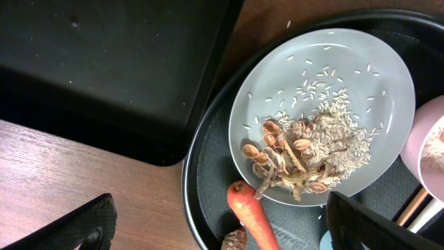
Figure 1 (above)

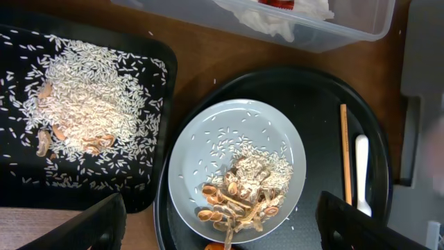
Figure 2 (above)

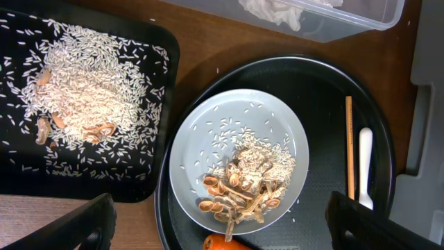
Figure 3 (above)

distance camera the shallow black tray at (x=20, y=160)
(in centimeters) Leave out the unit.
24.0
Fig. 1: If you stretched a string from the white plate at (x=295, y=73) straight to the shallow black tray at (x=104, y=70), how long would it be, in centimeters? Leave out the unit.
18.4
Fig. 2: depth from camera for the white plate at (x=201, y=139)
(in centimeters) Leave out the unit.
28.7
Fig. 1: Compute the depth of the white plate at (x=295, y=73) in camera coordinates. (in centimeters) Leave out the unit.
21.9
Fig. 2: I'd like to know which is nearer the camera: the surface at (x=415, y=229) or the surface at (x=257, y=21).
surface at (x=257, y=21)
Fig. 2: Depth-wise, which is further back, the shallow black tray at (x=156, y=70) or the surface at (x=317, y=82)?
surface at (x=317, y=82)
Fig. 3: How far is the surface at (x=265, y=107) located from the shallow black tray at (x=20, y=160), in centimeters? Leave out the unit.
28.8
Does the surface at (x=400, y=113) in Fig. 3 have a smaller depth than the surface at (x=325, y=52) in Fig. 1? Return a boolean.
false
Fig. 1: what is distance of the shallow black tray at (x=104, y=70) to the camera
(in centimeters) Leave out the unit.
21.5
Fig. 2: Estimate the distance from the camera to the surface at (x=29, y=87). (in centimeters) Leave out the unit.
24.3
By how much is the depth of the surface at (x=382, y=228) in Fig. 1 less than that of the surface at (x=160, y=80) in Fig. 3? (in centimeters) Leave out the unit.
20.8
